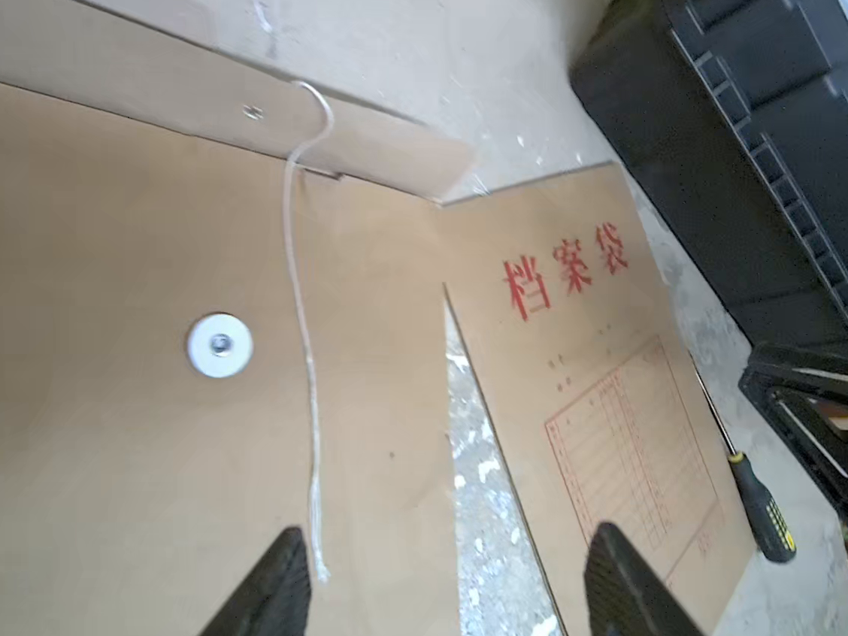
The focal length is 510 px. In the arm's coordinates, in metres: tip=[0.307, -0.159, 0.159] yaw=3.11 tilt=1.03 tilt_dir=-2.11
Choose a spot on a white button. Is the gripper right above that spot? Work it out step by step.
White button: pixel (221, 345)
Spot straight below the gripper: (230, 517)
Error right in the image ≈ -0.015 m
Error up in the image ≈ 0.062 m
Image right, in the arm's axes = (cos(yaw), sin(yaw)) = (cos(3.11), sin(3.11)) = (-1.000, 0.032)
Image up, in the arm's axes = (-sin(yaw), cos(yaw)) = (-0.032, -1.000)
Move = error right * image right + error up * image up = -0.015 * (-1.000, 0.032) + 0.062 * (-0.032, -1.000) = (0.013, -0.062) m
Target = tip + move = (0.307, -0.159) + (0.013, -0.062) = (0.320, -0.221) m
Length of the move = sqrt(0.013^2 + (-0.062)^2) = 0.063 m
Lined up (within 0.02 m)? 0.063 >= 0.02, so no
